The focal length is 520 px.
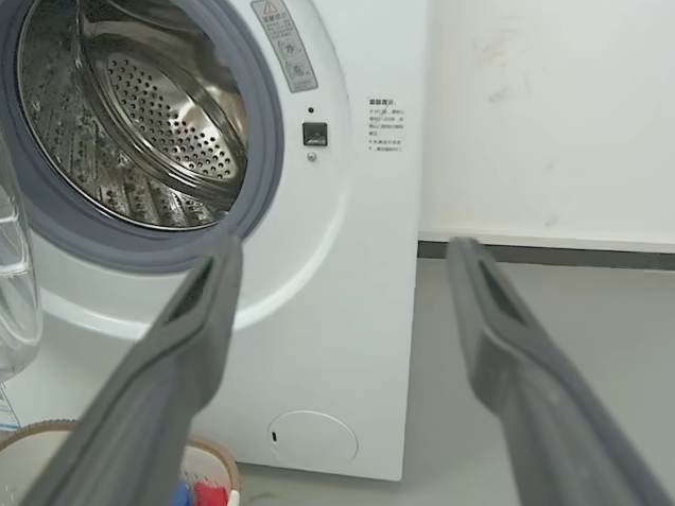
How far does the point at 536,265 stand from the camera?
1.149m

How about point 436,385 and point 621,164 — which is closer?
point 436,385

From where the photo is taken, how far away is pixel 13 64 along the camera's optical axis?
21.47 inches

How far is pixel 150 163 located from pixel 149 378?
898mm

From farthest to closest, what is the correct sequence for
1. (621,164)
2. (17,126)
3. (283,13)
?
1. (621,164)
2. (17,126)
3. (283,13)

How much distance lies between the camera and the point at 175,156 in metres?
0.914

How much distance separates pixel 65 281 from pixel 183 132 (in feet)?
1.235

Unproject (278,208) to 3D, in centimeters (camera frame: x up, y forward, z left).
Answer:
(4.4, 51.5, 5.9)

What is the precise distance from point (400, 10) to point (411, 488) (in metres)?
0.588

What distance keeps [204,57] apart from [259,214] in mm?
421

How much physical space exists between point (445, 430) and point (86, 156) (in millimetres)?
685

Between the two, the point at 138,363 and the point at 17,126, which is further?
the point at 17,126

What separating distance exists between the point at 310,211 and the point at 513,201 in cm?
69.6

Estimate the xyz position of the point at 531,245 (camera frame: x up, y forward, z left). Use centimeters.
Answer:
(1.7, 111.9, -40.9)

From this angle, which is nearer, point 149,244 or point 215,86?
point 149,244

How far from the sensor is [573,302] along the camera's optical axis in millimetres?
1033

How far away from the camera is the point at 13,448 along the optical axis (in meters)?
0.593

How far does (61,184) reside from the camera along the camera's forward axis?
2.014 ft

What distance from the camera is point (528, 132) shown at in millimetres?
1006

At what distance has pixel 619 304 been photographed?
102.4 cm

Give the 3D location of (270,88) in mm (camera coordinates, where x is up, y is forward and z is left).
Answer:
(145, 454, 60)

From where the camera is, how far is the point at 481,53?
94.2 cm

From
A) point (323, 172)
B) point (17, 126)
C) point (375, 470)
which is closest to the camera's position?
point (323, 172)
